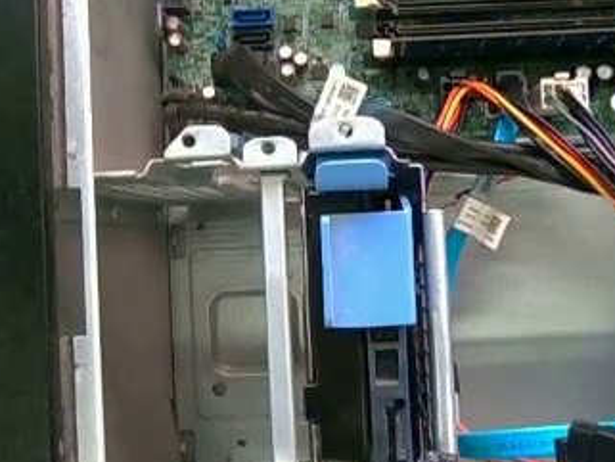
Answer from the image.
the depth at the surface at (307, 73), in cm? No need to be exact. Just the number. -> 32
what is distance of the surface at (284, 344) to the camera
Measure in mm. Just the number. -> 178
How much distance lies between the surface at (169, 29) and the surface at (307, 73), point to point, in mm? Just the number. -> 59
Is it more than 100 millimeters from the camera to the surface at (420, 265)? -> Yes
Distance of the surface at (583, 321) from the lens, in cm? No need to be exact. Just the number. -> 32
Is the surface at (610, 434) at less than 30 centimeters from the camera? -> Yes
